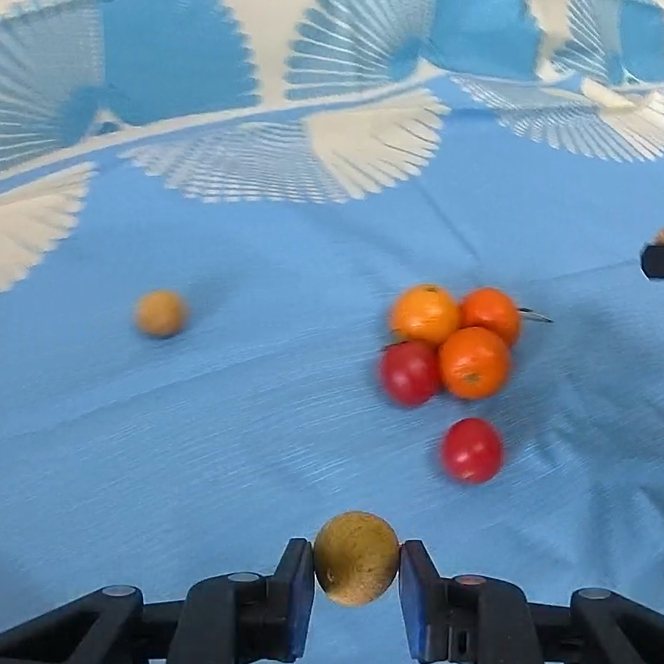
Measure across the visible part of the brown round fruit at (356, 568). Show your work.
Real span ≈ 2.4 cm
Edge pixels: (356, 511), (356, 605)
Span in pixels = 605 - 511 = 94 px
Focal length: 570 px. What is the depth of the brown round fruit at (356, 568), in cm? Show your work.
Distance = focal length × real span / span in pixels = 570 × 2.4 / 94 = 14.6 cm
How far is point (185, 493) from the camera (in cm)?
25.9
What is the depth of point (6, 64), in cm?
30.9
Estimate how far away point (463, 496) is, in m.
0.264
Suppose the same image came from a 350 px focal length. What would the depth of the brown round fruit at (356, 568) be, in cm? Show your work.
Distance = focal length × real span / span in pixels = 350 × 2.4 / 94 = 8.9 cm
